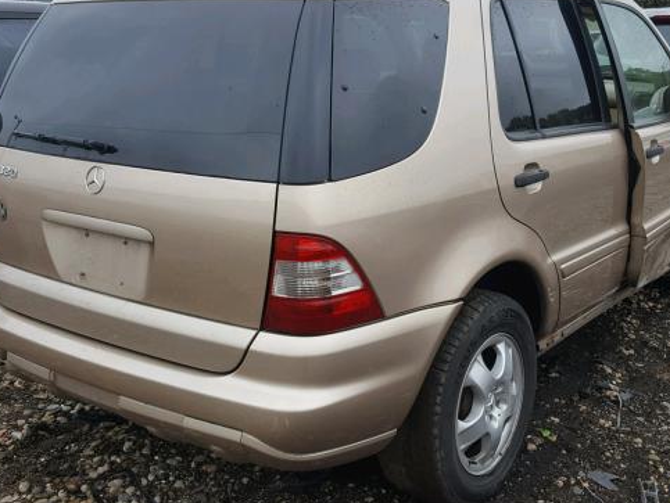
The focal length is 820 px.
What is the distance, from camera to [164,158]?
2438 millimetres

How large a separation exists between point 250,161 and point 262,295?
0.38 m

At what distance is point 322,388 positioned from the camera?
2285 millimetres

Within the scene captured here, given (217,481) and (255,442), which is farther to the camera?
(217,481)

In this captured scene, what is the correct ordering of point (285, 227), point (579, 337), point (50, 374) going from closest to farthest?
point (285, 227), point (50, 374), point (579, 337)

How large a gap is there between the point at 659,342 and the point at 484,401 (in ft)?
6.55

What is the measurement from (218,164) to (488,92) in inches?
38.6

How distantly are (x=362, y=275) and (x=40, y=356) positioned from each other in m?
1.20

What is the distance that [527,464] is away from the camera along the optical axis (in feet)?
10.6

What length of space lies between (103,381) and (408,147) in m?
1.20

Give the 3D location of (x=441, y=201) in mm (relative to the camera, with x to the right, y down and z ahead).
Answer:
(325, -152, 2489)

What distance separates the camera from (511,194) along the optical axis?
2.80 meters

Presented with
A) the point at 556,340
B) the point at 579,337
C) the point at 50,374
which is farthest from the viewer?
the point at 579,337

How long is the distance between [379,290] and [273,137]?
1.71 ft

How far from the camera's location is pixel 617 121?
3.56 metres

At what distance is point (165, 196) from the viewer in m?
2.40

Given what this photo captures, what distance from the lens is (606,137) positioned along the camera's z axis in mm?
3441

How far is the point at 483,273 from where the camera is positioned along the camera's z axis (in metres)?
2.64

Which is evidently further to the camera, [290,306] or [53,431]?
[53,431]

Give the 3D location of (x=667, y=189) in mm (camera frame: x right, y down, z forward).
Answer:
(1619, -303, 3949)

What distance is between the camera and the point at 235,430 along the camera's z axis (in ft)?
7.66

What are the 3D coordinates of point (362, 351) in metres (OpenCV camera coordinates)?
(0.08, 0.28, 2.32)

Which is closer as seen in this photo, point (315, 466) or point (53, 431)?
point (315, 466)
